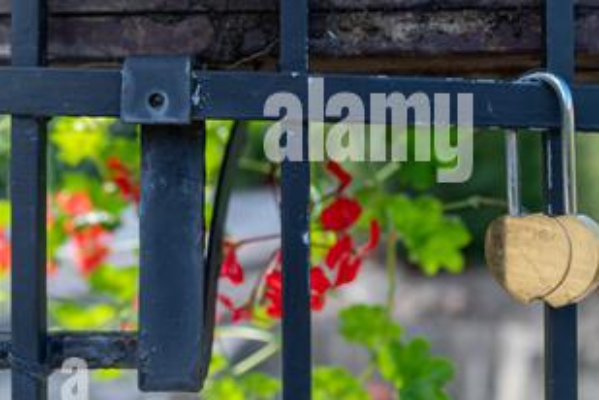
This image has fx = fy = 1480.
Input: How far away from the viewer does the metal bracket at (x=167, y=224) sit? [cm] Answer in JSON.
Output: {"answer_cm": 54.1}
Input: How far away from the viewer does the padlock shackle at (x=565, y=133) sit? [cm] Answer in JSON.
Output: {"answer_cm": 54.0}
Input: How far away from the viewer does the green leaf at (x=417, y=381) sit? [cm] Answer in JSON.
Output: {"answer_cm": 76.6}
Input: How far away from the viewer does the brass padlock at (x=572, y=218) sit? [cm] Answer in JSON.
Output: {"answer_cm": 53.1}
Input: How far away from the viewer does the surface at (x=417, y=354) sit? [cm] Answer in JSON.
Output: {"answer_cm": 77.5}
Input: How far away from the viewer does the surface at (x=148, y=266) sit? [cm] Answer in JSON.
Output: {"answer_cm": 54.0}
